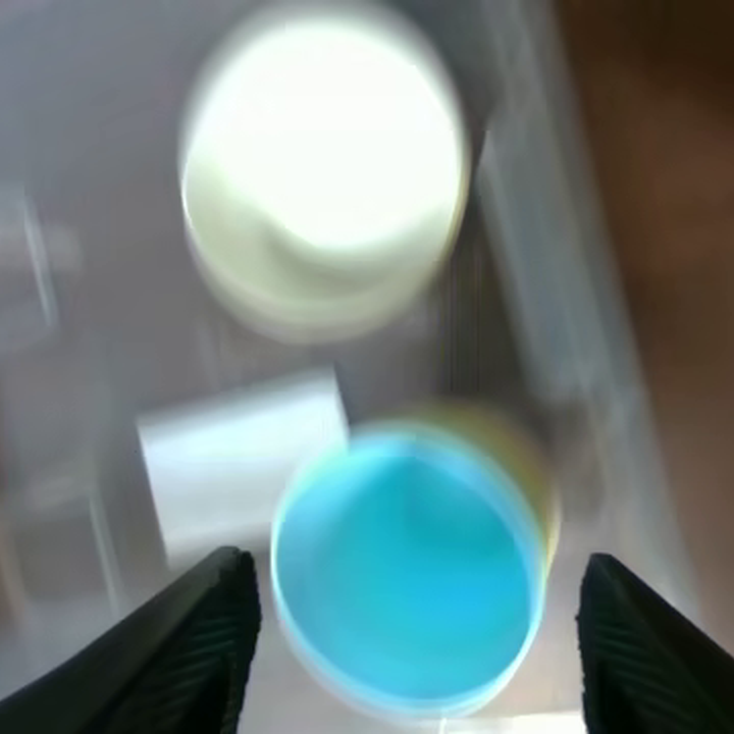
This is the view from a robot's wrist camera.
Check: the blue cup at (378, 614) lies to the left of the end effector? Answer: yes
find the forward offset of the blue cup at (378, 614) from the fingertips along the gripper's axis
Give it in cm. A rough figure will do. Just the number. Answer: 9
